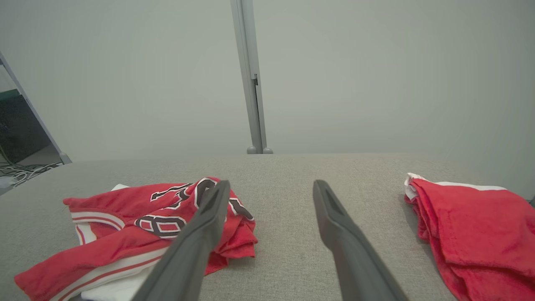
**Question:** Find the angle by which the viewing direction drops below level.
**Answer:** Around 25°.

